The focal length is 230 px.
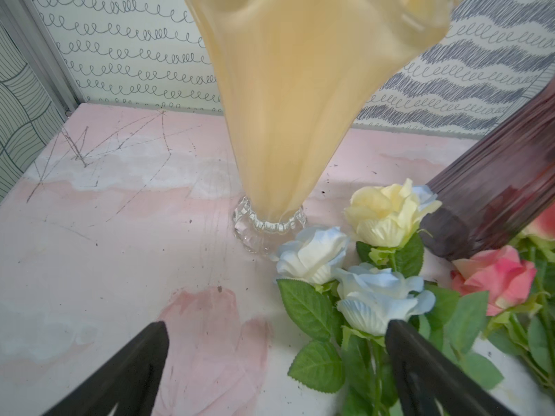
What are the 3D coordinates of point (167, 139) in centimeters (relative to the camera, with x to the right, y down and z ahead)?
(-16.7, -9.7, 35.2)

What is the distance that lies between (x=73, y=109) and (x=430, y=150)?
62.5cm

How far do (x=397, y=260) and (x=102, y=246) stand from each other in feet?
0.991

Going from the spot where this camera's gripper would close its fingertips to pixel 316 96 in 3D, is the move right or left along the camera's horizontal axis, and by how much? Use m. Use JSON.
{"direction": "right", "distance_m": 0.018}

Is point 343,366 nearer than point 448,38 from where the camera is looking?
Yes

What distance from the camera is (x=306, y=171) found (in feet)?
0.546

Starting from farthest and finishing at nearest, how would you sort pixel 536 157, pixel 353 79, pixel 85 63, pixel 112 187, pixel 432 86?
pixel 432 86 → pixel 85 63 → pixel 112 187 → pixel 536 157 → pixel 353 79

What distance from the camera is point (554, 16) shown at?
33.6 cm

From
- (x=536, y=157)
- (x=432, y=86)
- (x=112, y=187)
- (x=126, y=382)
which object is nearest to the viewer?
(x=126, y=382)

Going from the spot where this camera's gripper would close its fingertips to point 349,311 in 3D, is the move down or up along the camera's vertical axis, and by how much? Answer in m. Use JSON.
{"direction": "down", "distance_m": 0.032}

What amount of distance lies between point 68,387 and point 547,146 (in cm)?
41.5

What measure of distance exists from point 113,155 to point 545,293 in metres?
0.516

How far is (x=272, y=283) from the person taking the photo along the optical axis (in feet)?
0.820

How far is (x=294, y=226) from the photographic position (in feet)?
0.892

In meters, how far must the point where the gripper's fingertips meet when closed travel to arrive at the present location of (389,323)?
0.046

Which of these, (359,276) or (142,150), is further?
(142,150)

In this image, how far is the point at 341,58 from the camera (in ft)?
0.298

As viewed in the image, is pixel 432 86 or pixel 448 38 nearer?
pixel 448 38

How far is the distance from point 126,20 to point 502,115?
67.8cm

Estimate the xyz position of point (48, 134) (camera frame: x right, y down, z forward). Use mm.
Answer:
(-374, -113, 379)

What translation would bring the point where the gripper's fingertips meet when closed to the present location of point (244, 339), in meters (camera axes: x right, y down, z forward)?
(-0.030, 0.065, 0.121)

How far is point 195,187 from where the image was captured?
0.307m

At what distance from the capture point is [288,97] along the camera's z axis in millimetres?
110

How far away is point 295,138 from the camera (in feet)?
0.438

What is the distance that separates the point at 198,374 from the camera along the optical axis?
0.199m

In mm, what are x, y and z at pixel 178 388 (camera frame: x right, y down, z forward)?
(-80, 137, 192)

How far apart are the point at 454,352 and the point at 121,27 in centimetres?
54.5
